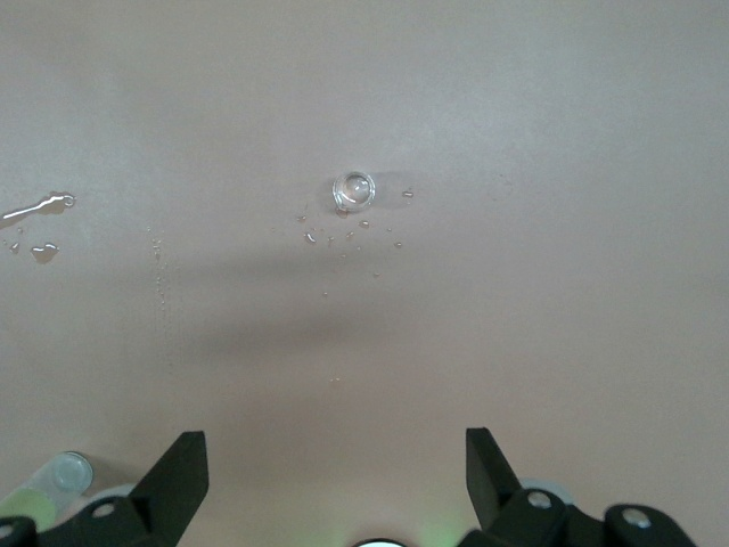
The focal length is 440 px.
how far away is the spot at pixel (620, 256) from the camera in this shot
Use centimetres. 60.1 centimetres
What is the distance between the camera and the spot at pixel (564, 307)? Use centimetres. 61.7 centimetres
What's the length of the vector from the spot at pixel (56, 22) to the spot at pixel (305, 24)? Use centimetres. 32.1 centimetres
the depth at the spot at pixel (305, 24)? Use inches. 21.7 inches
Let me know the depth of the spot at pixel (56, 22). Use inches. 22.1 inches
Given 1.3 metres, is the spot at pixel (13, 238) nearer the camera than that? yep
